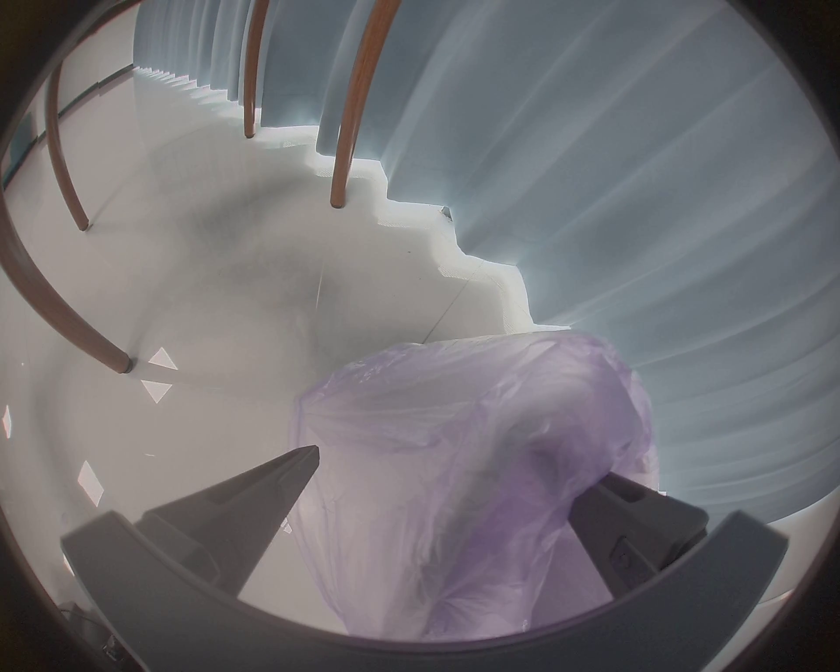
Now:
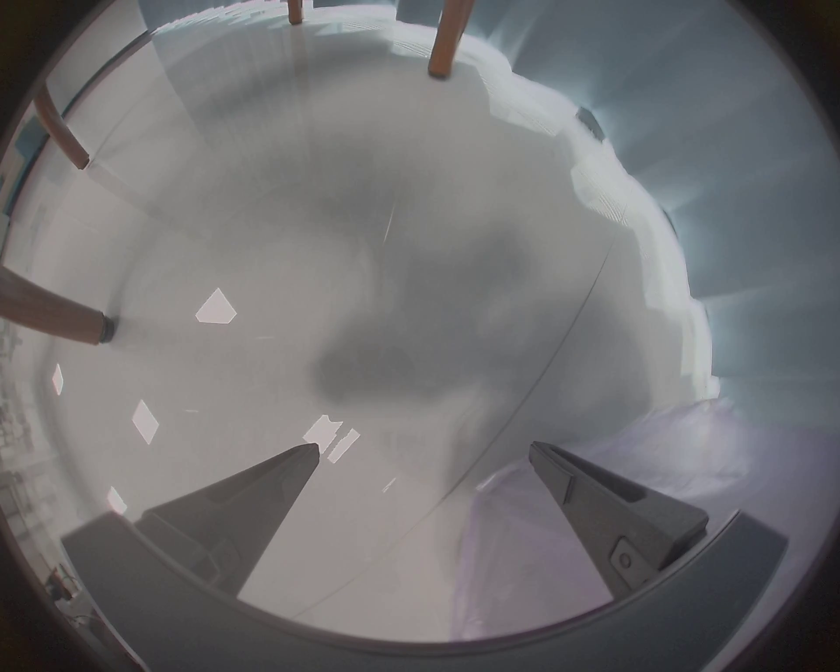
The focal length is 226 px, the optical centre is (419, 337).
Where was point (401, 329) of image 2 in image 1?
[306, 368]
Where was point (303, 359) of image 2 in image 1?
[256, 385]
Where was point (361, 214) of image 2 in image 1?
[285, 308]
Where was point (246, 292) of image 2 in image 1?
[225, 349]
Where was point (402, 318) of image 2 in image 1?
[306, 362]
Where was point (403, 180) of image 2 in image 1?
[308, 286]
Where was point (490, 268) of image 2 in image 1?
[356, 332]
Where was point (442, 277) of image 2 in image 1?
[327, 339]
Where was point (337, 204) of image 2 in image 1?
[273, 302]
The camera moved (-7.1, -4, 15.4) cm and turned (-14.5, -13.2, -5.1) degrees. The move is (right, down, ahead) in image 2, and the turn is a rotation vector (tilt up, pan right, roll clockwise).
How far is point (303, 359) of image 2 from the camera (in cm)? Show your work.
In image 1: (256, 385)
Lens distortion: too large to triangulate
Depth by eye ≈ 14.9 cm
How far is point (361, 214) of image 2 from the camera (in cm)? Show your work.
In image 1: (285, 308)
Lens distortion: too large to triangulate
Depth by eye ≈ 15.7 cm
